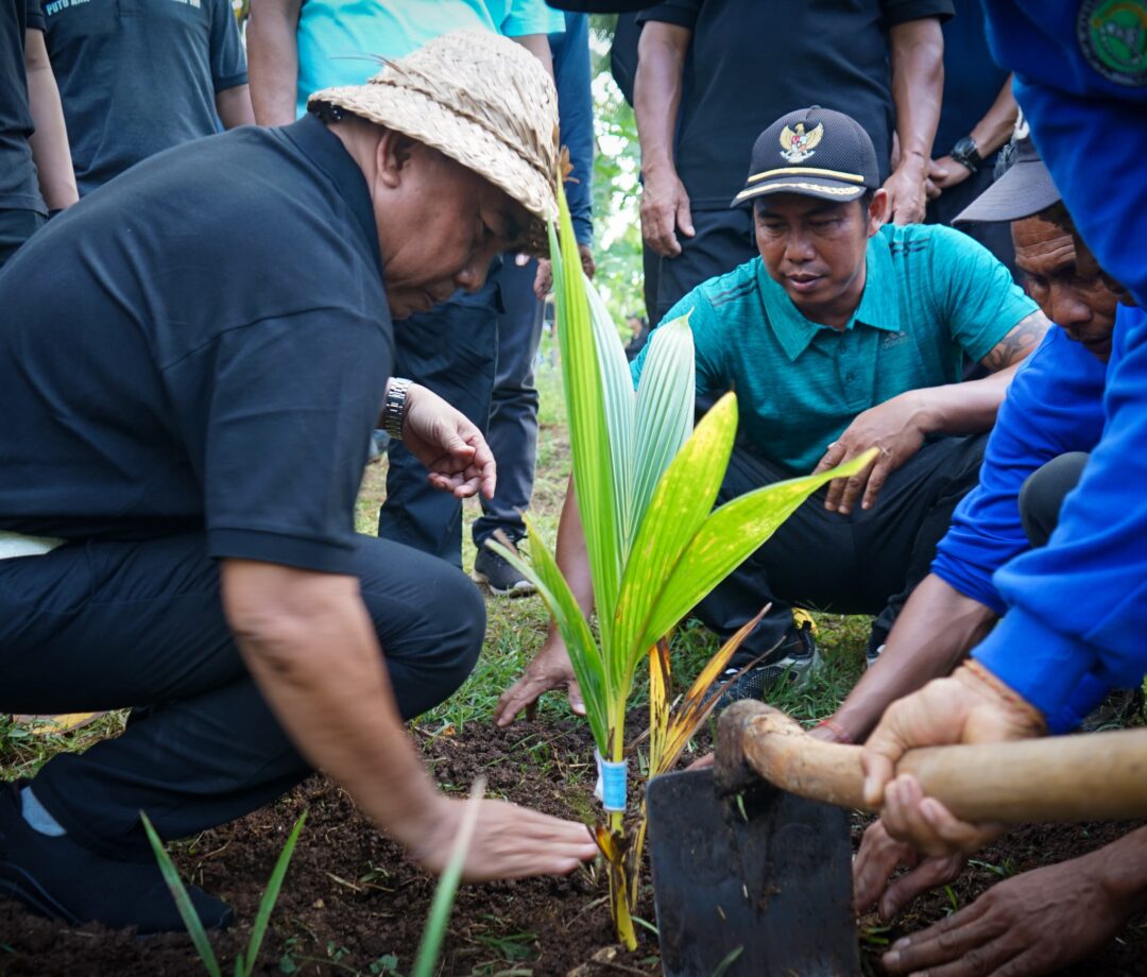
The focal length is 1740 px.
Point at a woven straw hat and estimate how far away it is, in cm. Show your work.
Pixel: (471, 112)
Edges: (324, 88), (555, 155)
Span in pixels = sqrt((555 - 324)^2 + (155 - 88)^2) = 241 px
Physical span: about 27.1 cm
Depth = focal length * physical span / span in pixels = 1740 * 27.1 / 241 = 195.7 cm
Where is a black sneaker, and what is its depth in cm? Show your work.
Pixel: (776, 667)
Edges: (717, 708), (816, 640)
Span in pixels = sqrt((816 - 717)^2 + (708 - 640)^2) = 120 px
Physical span: about 18.6 cm
Depth = focal length * physical span / span in pixels = 1740 * 18.6 / 120 = 269.7 cm
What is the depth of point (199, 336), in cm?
183.5
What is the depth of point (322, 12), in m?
2.823
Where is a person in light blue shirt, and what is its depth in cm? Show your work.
Pixel: (836, 391)
Edges: (763, 693), (869, 139)
Span in pixels = sqrt((869 - 763)^2 + (693 - 139)^2) = 564 px
Physical span: about 86.9 cm
Depth = focal length * physical span / span in pixels = 1740 * 86.9 / 564 = 268.1 cm
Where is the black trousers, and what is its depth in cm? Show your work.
Pixel: (842, 545)
Edges: (702, 620), (982, 458)
Span in pixels = sqrt((982 - 702)^2 + (620 - 458)^2) = 323 px
Physical span: about 49.7 cm
Depth = focal length * physical span / span in pixels = 1740 * 49.7 / 323 = 267.7 cm
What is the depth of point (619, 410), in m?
1.947
